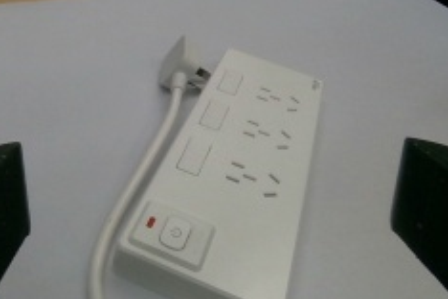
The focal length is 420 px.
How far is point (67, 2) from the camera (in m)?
0.416
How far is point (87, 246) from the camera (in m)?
0.227
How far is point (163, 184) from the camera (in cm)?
23.4
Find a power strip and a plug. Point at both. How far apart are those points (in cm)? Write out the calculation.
Power strip: at (209, 234), depth ≈ 21.4 cm
Plug: at (182, 62), depth ≈ 31.6 cm
Difference in the image plane ≈ 10.7 cm
Depth difference = 31.6 − 21.4 = 10.2 cm
Straight-line distance = √(difference in the image plane² + depth difference²) = √(10.7² + 10.2²) = 14.8 cm
